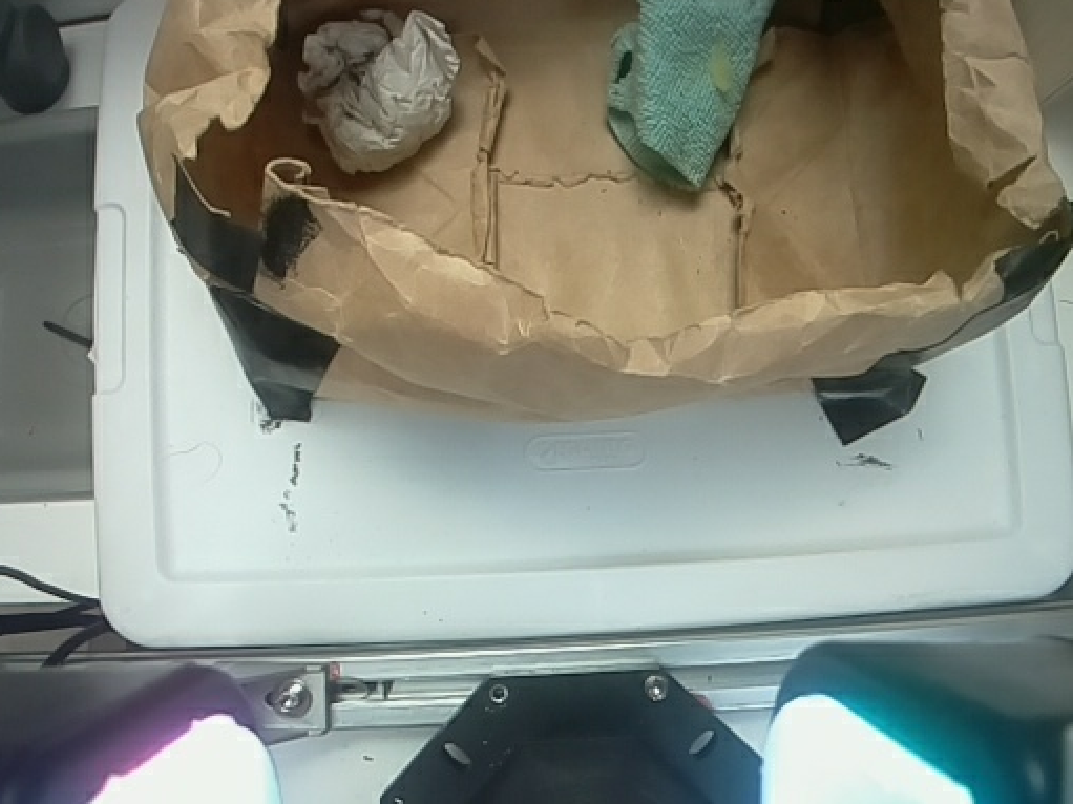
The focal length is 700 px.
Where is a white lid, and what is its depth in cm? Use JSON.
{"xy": [586, 519], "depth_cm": 27.5}
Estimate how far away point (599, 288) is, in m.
0.283
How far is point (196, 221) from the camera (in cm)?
16.3
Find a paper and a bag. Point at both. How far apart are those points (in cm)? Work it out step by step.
Paper: pixel (381, 87), depth ≈ 25.2 cm
Bag: pixel (689, 339), depth ≈ 15.2 cm
Difference across the image ≈ 14.1 cm
Depth difference = 25.2 − 15.2 = 10.0 cm
Total distance = √(difference across the image² + depth difference²) = √(14.1² + 10.0²) = 17.3 cm
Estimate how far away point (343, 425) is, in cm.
27.9
